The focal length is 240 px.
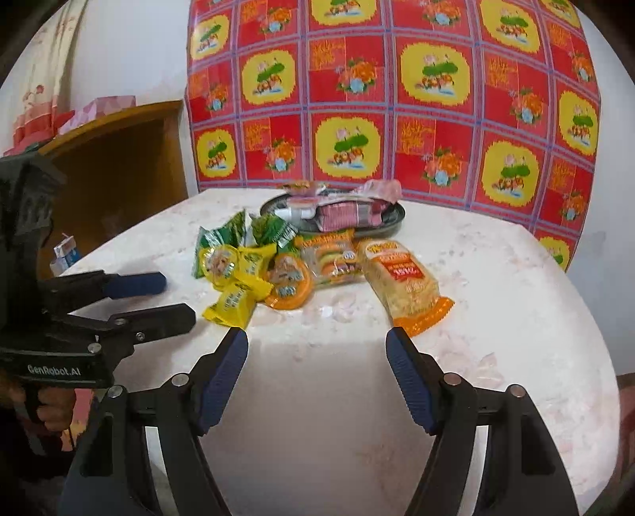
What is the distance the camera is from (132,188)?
1.793 ft

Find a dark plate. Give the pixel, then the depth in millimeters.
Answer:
[395,222], 246 millimeters

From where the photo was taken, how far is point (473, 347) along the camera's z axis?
126mm

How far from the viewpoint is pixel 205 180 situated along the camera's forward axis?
0.518m

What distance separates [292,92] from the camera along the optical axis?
1.160 feet

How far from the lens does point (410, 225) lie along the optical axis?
28.8 cm

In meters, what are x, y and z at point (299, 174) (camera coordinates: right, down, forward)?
(-0.036, -0.175, 0.440)

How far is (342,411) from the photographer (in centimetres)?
10.3

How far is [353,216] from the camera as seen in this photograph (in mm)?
219

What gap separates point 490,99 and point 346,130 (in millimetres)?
261

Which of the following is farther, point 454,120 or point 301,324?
point 454,120

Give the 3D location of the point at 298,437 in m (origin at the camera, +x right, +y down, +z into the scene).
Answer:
(-0.009, 0.078, 0.091)

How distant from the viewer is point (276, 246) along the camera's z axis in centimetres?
19.2

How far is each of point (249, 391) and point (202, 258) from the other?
13.1 cm

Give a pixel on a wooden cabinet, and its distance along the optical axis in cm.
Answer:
(119,167), 49.7 cm

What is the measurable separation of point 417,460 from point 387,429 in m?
0.022

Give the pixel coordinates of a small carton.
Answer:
(66, 254)

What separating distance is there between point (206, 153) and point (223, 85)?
16.7cm

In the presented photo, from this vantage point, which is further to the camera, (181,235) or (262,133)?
(262,133)

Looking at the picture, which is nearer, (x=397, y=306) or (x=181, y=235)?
(x=397, y=306)

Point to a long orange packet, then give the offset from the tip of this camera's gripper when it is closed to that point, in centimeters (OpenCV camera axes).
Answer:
[409,284], offset (5.9, -2.5, 2.4)

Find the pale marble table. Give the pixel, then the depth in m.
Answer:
(516, 318), 0.137 m
